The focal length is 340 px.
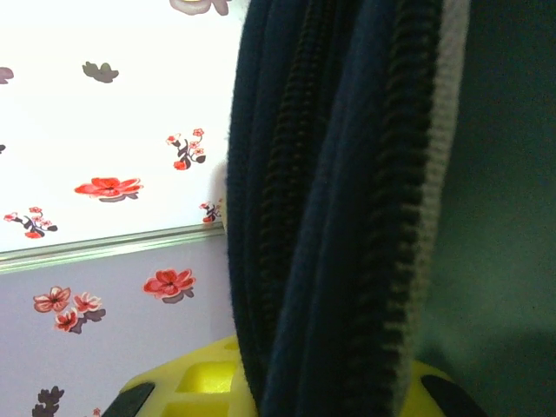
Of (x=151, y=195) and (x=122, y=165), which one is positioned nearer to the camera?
(x=122, y=165)

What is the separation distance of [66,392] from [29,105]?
53.4 cm

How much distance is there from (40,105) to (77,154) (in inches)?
4.26

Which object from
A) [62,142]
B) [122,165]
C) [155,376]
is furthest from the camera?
[122,165]

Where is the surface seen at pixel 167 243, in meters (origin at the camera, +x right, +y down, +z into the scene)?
(-0.286, 0.088, 0.855)

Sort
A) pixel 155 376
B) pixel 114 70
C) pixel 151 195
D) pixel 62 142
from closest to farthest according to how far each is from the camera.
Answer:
pixel 155 376 < pixel 114 70 < pixel 62 142 < pixel 151 195

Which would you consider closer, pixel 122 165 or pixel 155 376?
pixel 155 376

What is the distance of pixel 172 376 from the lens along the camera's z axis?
0.066m

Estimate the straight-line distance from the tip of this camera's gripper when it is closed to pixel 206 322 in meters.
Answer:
0.749

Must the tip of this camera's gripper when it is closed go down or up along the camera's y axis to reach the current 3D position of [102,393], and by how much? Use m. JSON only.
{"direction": "down", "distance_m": 0.327}

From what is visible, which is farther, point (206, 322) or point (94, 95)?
point (206, 322)

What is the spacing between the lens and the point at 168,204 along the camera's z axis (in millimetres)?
756

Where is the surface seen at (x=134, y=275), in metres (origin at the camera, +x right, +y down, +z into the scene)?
(-0.344, 0.157, 0.793)

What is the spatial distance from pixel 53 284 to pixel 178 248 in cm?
27.7

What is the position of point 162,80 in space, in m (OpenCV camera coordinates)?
(-0.170, -0.185, 0.482)

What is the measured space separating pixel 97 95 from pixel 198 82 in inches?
5.58

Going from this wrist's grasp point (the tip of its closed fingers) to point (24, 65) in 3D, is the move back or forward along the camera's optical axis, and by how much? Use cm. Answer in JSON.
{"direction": "forward", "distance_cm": 31.2}

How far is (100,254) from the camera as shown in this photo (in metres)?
0.789

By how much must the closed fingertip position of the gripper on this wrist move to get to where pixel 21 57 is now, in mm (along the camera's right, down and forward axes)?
(-309, -216, 304)

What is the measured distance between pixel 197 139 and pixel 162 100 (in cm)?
10.8

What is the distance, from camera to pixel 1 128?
46.8 cm

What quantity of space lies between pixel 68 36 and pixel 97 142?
184mm

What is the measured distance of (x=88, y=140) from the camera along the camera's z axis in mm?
533

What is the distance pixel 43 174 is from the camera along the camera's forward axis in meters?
0.566

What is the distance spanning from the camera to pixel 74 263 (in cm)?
76.9

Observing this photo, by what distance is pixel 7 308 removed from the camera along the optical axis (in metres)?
0.688

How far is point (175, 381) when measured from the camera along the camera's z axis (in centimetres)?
6.3
